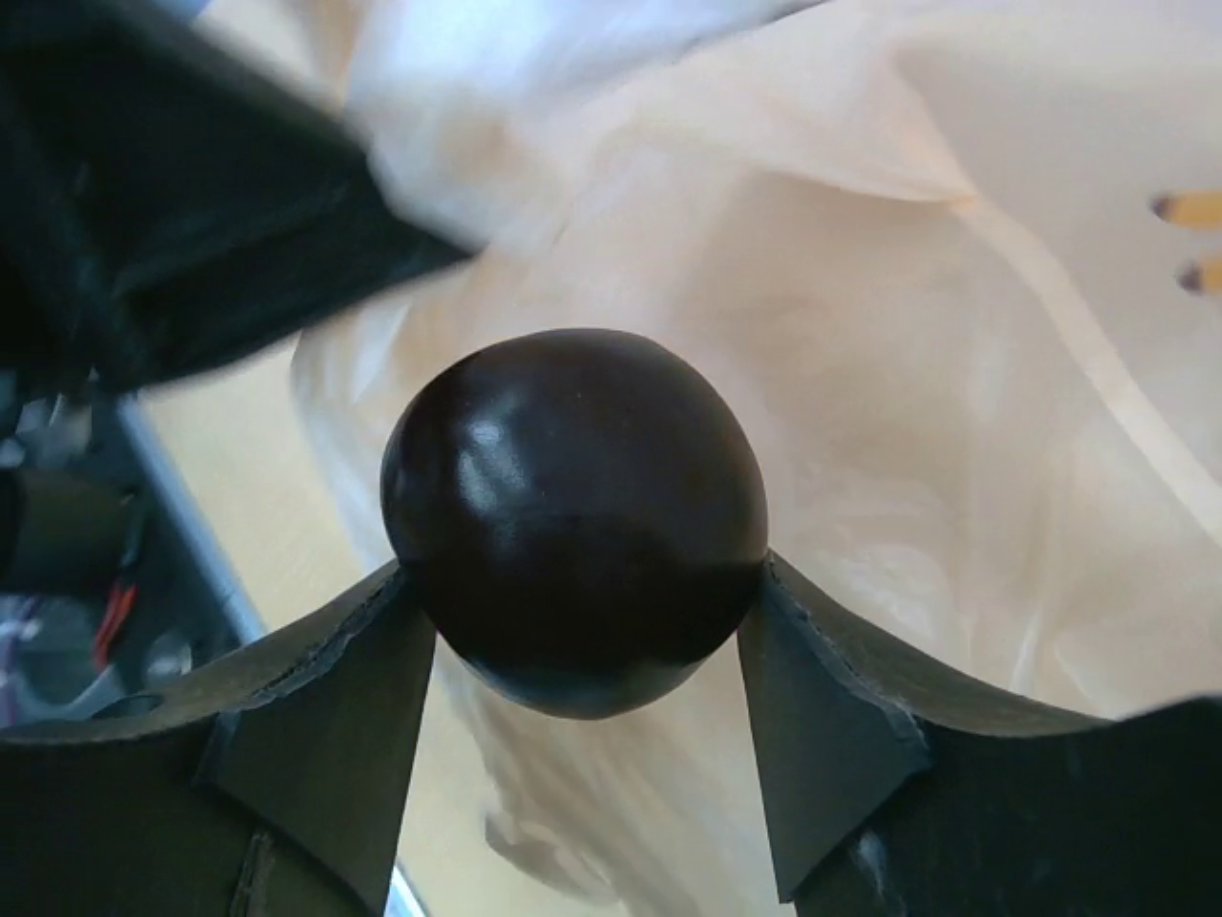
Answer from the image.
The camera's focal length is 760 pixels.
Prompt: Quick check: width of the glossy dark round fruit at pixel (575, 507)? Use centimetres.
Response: approximately 5.8 cm

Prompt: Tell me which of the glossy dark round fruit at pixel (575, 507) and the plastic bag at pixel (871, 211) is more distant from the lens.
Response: the plastic bag

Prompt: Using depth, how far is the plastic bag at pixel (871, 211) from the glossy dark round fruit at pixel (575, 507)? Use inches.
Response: approximately 8.2 in

